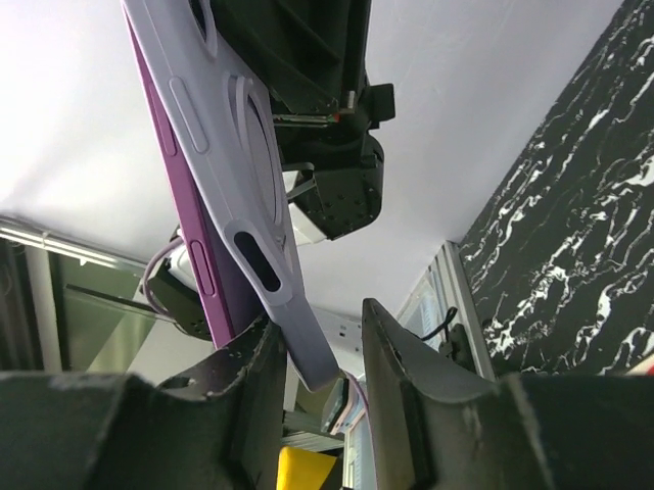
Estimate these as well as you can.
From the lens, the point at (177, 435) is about 4.5 cm away.
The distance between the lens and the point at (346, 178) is 29.8 cm.
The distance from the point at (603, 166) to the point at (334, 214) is 34.0 cm.
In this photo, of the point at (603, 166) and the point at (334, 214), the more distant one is the point at (603, 166).
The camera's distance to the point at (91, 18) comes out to 60.9 cm.
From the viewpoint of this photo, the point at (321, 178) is 30.0 cm away.
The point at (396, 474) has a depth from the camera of 7.2 cm.
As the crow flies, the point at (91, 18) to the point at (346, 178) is 57.6 cm.
